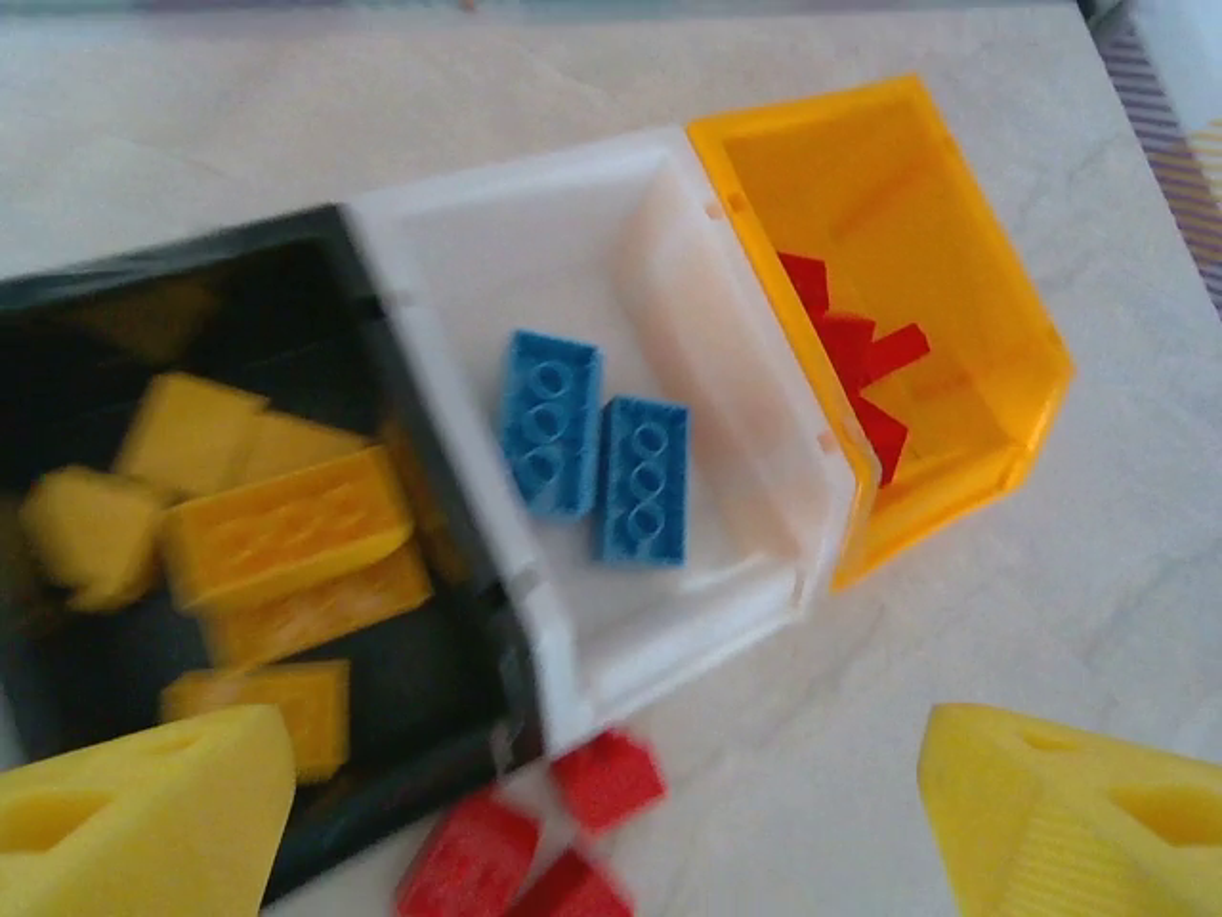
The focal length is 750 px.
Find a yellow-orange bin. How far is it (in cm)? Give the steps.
Position in the image: (898, 213)
Opposite edges: (829, 94), (966, 512)
Size in the image = √((966 - 829)² + (512 - 94)²) = 440 px
Real size ≈ 18.0 cm
Depth = focal length · real size / size in the image = 750 · 18.0 / 440 = 30.7 cm
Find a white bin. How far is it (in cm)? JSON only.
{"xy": [575, 251], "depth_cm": 29.8}
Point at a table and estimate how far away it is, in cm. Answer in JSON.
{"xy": [821, 767], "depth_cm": 30.7}
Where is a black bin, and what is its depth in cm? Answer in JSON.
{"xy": [430, 677], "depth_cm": 26.4}
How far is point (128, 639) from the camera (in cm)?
23.7
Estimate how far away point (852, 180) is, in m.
0.343
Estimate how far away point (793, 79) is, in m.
0.393
